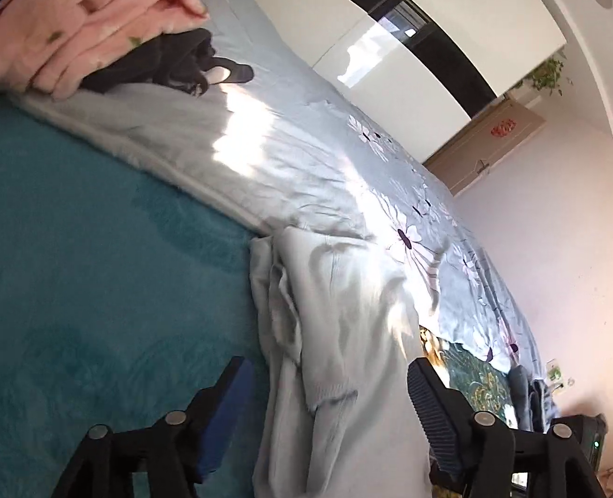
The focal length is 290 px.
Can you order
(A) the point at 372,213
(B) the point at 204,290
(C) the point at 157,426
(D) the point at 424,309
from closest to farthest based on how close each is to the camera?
(C) the point at 157,426 → (B) the point at 204,290 → (D) the point at 424,309 → (A) the point at 372,213

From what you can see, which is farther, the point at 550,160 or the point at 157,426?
the point at 550,160

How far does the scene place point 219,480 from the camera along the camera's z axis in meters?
0.113

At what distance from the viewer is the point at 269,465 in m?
0.116

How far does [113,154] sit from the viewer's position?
0.212 m

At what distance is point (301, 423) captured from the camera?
0.138 metres

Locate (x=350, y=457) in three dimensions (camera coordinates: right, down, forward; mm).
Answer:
(24, 118, 131)

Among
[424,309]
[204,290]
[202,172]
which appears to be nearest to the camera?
[204,290]

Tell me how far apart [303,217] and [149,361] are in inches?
8.20

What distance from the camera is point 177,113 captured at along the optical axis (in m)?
0.280

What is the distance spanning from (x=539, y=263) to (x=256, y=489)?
253.4cm

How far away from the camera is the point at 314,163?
1.422ft

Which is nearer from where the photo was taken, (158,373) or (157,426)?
(157,426)

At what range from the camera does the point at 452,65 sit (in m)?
1.448

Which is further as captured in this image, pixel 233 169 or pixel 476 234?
pixel 476 234

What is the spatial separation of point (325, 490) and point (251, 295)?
0.148 metres

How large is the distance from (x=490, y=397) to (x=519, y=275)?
2.104 meters

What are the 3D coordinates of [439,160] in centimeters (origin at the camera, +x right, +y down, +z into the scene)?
(170.9, -120.9, 338.3)

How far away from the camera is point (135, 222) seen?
0.625ft

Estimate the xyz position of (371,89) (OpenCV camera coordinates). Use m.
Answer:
(0.392, -1.043, 1.622)

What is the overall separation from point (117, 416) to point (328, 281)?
178mm

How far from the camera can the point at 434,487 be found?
18.3 cm

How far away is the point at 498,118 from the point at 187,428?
400.1 cm
